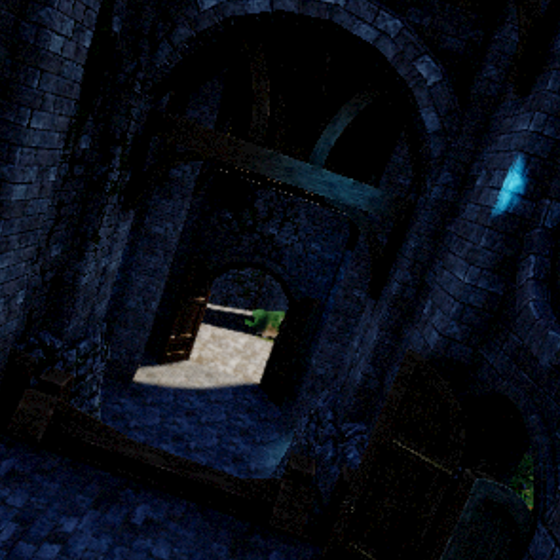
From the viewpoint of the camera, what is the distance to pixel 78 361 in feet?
31.6

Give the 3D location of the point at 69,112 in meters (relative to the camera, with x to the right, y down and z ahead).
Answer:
(-2.31, -1.82, 6.63)

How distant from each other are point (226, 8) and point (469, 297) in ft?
17.5

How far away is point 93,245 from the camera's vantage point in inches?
358

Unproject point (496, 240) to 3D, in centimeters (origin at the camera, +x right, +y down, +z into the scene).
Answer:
(203, -37, 575)

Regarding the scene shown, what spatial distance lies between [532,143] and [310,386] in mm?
11091

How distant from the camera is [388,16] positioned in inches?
329

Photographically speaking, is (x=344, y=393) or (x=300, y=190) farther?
(x=300, y=190)

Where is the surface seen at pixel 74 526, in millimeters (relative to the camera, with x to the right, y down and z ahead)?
(-1985, 2391, 5781)

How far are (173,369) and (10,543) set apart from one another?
13.0 meters

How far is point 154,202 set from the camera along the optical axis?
15169 mm

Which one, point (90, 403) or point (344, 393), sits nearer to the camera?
point (344, 393)

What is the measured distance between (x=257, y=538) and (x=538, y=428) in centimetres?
370

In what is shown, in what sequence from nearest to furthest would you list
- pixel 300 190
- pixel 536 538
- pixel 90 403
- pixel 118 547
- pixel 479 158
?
pixel 536 538
pixel 118 547
pixel 479 158
pixel 90 403
pixel 300 190

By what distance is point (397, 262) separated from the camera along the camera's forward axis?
9384 millimetres

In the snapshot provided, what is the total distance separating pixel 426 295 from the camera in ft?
26.9

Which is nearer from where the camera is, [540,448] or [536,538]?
[536,538]

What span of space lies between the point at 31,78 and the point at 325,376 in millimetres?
11516

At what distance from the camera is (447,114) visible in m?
8.55

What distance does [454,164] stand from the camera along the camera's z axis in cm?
849

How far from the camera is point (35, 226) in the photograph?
675 centimetres

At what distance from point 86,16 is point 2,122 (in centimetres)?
144

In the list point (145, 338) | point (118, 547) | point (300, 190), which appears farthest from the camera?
point (300, 190)
